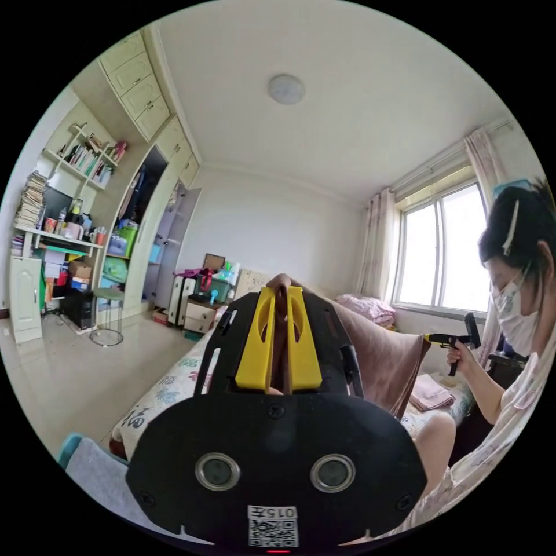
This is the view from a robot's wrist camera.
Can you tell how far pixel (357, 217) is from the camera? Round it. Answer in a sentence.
The camera sees pixel (357, 217) at a depth of 3.61 m.
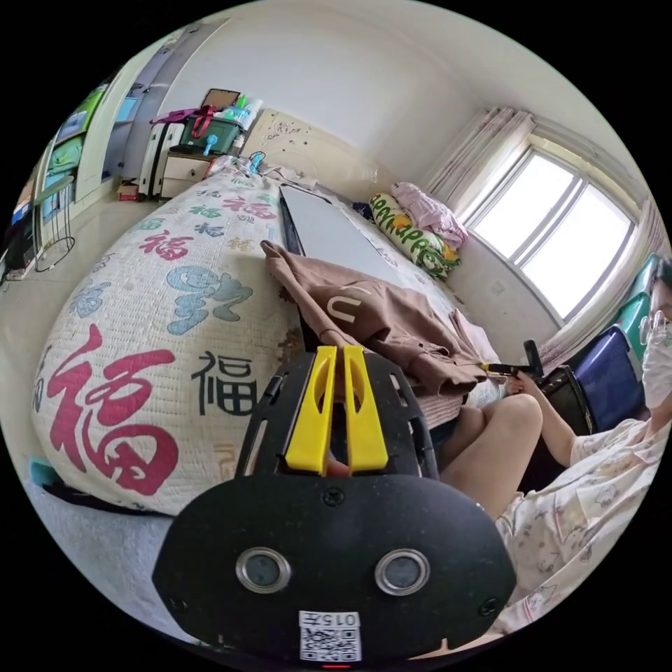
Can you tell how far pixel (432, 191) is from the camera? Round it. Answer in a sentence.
The camera sees pixel (432, 191) at a depth of 2.09 m.
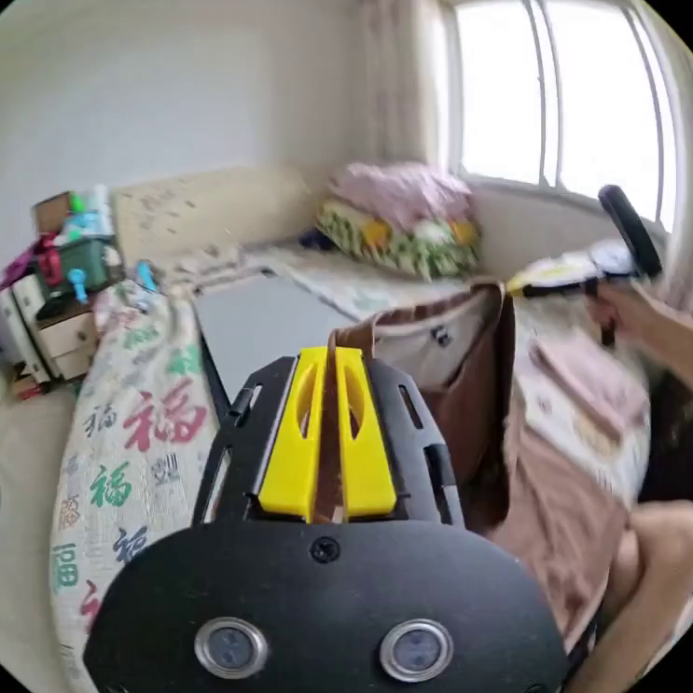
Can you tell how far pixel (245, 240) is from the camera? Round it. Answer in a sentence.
The camera sees pixel (245, 240) at a depth of 2.17 m.
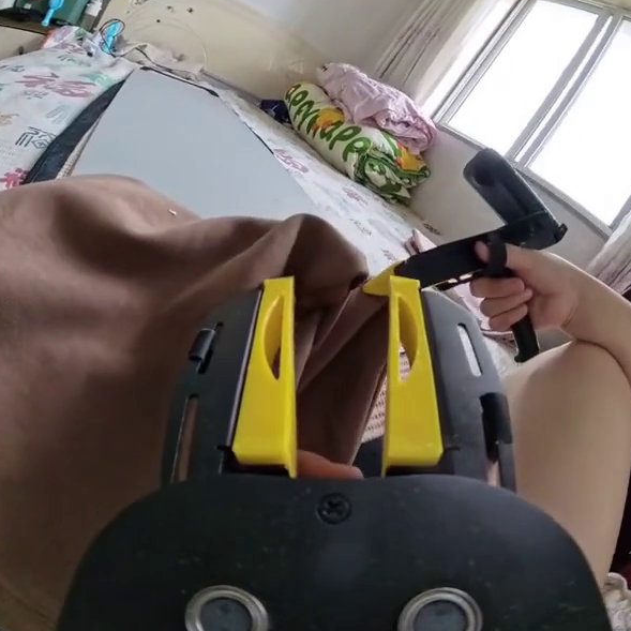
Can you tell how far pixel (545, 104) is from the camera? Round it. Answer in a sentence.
The camera sees pixel (545, 104) at a depth of 1.43 m.
